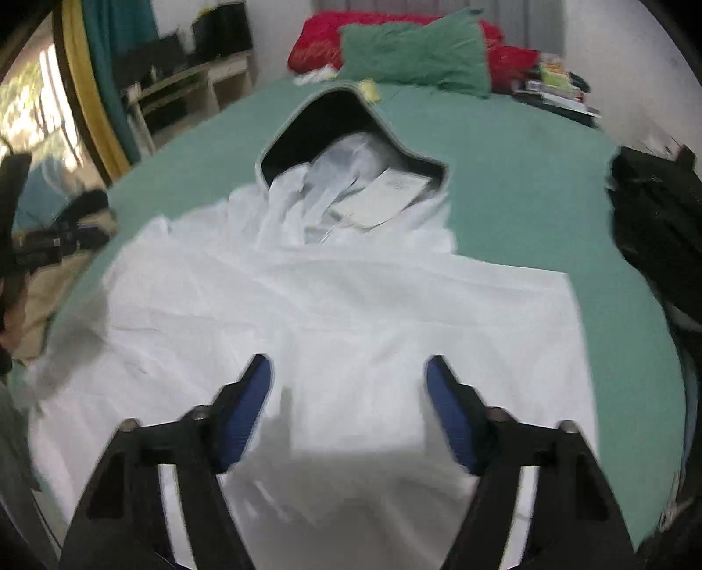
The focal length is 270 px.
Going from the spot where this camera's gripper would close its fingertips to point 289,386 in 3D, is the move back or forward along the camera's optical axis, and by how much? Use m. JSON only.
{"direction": "forward", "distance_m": 0.032}

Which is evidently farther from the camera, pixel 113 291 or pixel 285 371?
pixel 113 291

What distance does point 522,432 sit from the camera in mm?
61

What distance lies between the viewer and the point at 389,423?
0.143 m

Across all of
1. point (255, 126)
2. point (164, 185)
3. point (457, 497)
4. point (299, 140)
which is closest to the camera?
point (457, 497)

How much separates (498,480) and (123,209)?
2.109 ft

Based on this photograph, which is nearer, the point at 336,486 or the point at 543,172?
the point at 336,486

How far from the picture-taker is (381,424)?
143mm

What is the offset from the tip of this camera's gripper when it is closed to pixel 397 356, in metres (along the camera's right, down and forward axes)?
(0.031, 0.005, 0.037)

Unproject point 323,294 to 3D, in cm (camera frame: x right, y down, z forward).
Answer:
(-1.7, 0.3, 20.0)

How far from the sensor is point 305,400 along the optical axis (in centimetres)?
15.6

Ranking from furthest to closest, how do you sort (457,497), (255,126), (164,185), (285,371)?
(255,126), (164,185), (285,371), (457,497)

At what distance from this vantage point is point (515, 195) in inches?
10.50

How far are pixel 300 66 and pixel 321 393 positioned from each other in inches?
55.31

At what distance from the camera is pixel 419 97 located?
574 mm

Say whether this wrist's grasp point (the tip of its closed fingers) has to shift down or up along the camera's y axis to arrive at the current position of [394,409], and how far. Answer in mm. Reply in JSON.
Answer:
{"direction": "down", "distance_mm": 34}

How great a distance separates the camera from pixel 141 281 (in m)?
0.240

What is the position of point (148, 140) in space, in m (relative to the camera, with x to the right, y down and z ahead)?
(-1.149, -0.863, 1.075)

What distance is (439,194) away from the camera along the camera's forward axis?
24.0 cm

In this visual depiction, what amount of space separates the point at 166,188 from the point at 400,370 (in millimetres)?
505

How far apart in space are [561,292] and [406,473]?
0.180 meters

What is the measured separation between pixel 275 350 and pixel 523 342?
171 mm

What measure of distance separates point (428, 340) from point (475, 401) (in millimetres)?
89

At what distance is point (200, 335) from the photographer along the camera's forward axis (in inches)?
7.46

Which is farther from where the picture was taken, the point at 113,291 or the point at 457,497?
the point at 113,291

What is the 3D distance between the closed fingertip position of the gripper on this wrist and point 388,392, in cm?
4.3

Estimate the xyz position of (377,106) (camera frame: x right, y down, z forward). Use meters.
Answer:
(0.071, -0.424, 0.522)
